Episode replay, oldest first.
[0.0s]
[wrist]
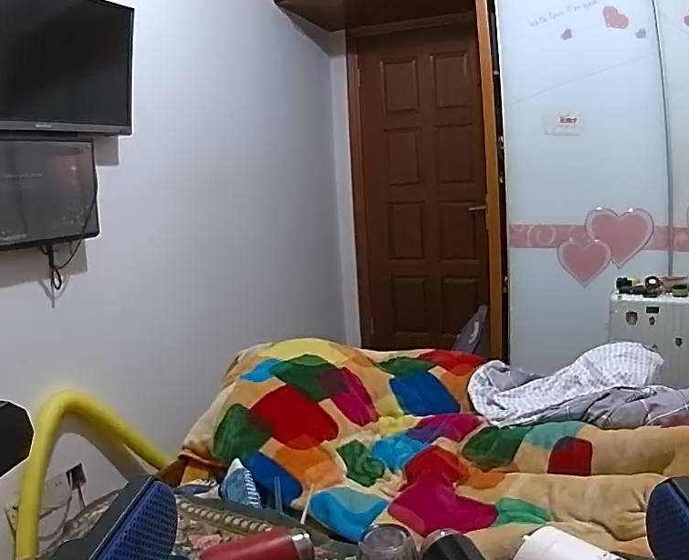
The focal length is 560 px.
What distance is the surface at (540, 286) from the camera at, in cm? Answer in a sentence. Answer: The image puts the surface at (540, 286) at a depth of 232.2 cm.
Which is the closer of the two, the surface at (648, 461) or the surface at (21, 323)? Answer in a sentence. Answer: Of the surface at (21, 323) and the surface at (648, 461), the one nearer the lens is the surface at (648, 461).
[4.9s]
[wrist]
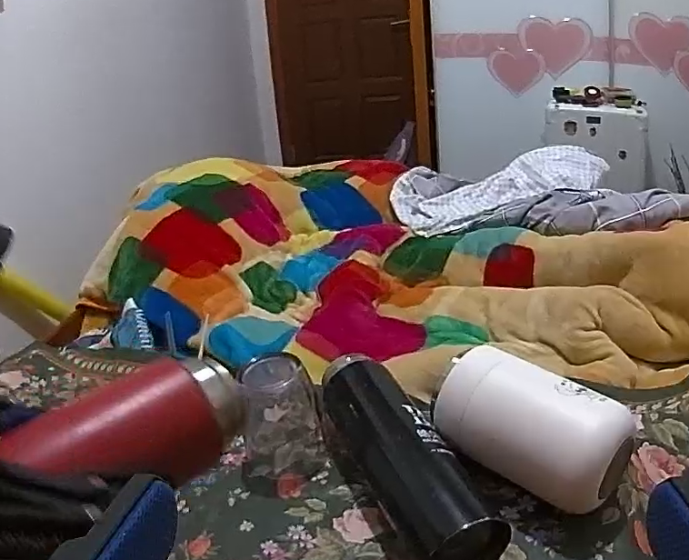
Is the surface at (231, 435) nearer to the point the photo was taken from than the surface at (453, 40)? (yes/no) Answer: yes
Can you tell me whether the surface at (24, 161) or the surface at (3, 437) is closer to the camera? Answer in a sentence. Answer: Measured from the camera, the closer of the surface at (24, 161) and the surface at (3, 437) is the surface at (3, 437).
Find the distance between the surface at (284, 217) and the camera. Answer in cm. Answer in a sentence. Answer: The surface at (284, 217) appears at a camera distance of 111.9 cm.
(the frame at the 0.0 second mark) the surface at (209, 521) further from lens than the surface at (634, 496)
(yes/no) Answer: yes
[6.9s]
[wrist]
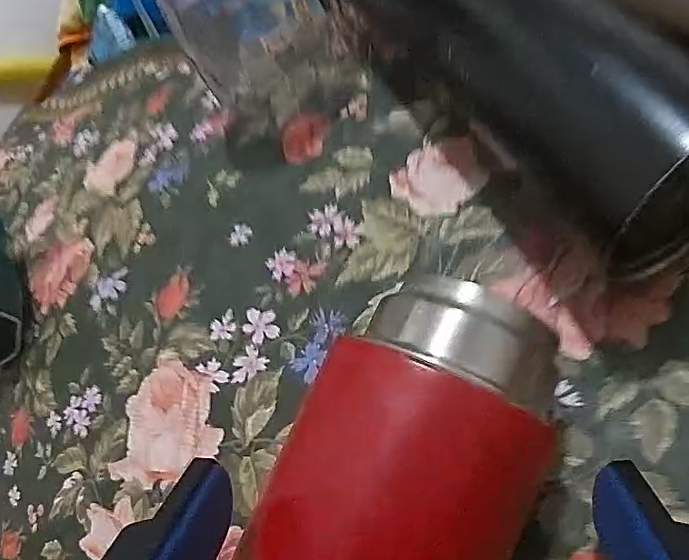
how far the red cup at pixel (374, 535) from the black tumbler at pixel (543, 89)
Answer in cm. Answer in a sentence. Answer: A straight line from the red cup at pixel (374, 535) to the black tumbler at pixel (543, 89) would be 11.2 cm long.
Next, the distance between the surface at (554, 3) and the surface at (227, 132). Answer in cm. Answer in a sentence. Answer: The actual distance between the surface at (554, 3) and the surface at (227, 132) is close to 17.8 cm.
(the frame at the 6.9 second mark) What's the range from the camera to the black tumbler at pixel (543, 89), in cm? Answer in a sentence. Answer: The distance between the lens and the black tumbler at pixel (543, 89) is 13.1 cm.
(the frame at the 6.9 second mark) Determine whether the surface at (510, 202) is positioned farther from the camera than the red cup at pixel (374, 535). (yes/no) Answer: yes
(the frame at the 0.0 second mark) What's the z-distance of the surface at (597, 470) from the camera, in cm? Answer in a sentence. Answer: Along the camera's viewing axis, the surface at (597, 470) is 86.1 cm out.
